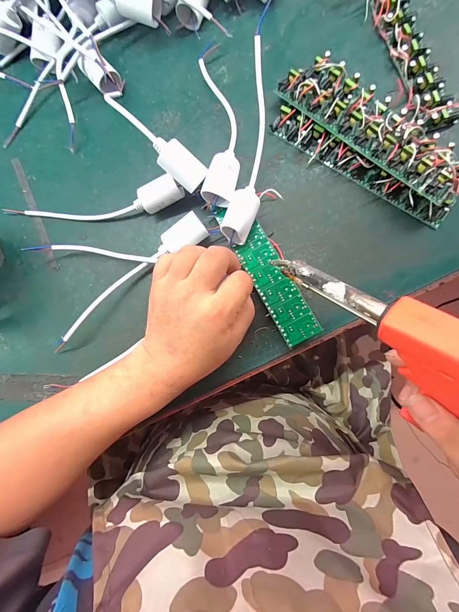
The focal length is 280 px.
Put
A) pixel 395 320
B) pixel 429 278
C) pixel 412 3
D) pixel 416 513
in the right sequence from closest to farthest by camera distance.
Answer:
pixel 395 320
pixel 416 513
pixel 429 278
pixel 412 3

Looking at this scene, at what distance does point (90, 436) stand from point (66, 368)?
110mm

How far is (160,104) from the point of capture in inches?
12.68

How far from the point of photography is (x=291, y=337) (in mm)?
268

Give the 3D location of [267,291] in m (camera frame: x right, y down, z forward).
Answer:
(0.038, -0.014, 0.275)

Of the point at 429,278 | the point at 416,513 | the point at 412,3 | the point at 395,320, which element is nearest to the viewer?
the point at 395,320

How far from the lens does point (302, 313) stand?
0.880ft

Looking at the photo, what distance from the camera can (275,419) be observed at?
0.31 meters

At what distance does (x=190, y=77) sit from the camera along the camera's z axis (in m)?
0.32

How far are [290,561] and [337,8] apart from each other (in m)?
0.53

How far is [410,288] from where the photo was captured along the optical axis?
28.1 centimetres

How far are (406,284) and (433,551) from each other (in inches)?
8.42

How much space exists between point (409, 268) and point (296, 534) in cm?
25.6

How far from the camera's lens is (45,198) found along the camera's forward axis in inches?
12.70

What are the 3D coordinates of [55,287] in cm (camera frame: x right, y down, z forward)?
(-19.7, -2.1, 31.2)

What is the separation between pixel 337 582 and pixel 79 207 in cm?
39.7

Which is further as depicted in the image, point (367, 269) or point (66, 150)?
point (66, 150)

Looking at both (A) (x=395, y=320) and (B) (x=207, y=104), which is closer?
(A) (x=395, y=320)

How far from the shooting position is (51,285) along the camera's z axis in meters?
0.31

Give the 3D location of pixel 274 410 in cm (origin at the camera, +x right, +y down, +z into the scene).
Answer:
(5.4, 12.6, 33.2)

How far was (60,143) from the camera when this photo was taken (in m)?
0.33

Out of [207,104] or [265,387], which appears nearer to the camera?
[207,104]

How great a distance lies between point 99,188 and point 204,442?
0.31 meters
